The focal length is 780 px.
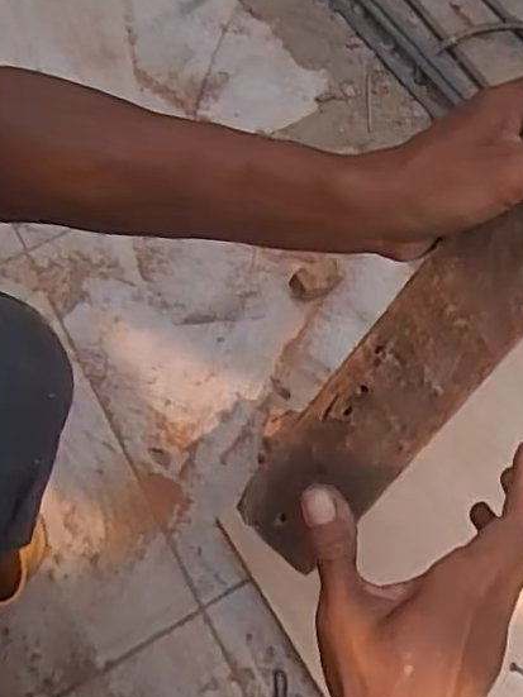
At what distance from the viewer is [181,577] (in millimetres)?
709

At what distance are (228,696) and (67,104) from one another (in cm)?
51.3

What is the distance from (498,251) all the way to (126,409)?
0.47 m

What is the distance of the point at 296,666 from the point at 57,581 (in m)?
0.22

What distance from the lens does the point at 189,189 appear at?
0.37 m

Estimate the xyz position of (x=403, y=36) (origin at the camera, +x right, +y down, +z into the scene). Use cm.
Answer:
(17.0, -37.5, 90.3)

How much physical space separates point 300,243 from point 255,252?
442 millimetres

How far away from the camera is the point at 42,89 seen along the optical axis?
0.37 metres

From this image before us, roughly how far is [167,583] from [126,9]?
682 millimetres

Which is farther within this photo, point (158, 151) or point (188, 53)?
point (188, 53)

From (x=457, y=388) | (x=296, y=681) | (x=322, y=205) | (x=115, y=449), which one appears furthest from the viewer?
(x=115, y=449)

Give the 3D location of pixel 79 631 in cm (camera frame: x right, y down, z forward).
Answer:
(-15.5, 24.0, 69.7)

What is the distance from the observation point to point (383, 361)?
40.8 cm

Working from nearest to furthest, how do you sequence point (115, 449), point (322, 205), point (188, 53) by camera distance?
1. point (322, 205)
2. point (115, 449)
3. point (188, 53)

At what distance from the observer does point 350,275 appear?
2.645 ft

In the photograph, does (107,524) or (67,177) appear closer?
(67,177)

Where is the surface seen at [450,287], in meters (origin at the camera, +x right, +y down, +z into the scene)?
(0.094, -0.030, 0.384)

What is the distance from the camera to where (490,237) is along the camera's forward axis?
37.1 centimetres

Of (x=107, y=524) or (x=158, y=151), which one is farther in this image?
(x=107, y=524)

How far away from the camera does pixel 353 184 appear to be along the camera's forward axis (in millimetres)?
345

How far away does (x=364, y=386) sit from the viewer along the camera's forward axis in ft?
1.37

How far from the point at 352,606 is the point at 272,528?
11.0cm

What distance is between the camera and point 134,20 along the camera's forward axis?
94.3 cm
